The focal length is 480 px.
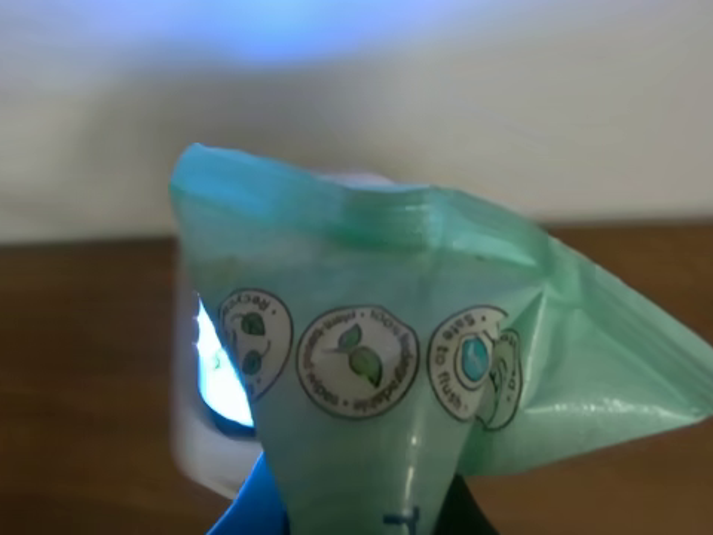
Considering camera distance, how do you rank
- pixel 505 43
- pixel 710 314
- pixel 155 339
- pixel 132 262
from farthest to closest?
pixel 132 262 → pixel 155 339 → pixel 710 314 → pixel 505 43

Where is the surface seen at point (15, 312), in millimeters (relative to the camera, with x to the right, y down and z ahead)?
(-208, 28, 291)

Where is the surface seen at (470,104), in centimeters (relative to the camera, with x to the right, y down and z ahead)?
(4.6, -6.6, 19.5)

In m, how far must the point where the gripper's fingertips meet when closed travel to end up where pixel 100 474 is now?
0.199

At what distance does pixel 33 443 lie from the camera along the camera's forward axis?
0.250m

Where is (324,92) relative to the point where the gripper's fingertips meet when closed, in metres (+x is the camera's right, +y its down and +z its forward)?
(-0.012, -0.106, 0.101)

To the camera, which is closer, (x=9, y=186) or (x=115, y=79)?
(x=115, y=79)

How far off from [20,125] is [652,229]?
30.9 cm

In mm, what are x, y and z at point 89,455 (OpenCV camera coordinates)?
(-134, 95, 240)

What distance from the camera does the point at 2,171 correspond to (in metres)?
0.273

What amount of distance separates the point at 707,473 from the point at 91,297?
31.1 centimetres

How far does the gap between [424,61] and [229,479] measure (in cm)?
19.3

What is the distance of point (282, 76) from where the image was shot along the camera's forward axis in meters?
0.191

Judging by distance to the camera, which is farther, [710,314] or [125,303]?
[125,303]

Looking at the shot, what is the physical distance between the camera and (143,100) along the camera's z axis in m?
0.211

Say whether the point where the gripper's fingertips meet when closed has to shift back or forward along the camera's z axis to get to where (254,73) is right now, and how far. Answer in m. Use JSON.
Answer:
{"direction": "forward", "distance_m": 0.098}

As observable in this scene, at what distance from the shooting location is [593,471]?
188 millimetres

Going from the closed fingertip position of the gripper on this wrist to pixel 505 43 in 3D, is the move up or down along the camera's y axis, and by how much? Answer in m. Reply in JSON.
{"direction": "up", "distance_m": 0.113}

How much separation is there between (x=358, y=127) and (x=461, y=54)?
55 mm

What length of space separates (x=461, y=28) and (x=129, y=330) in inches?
8.81

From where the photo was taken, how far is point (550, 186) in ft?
0.776

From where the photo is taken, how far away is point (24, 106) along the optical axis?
224 mm

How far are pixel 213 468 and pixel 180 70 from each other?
175 millimetres

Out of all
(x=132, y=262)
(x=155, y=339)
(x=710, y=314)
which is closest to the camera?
(x=710, y=314)

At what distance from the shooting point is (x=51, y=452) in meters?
0.246

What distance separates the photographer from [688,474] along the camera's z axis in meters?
0.181

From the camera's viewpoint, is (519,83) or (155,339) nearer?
(519,83)
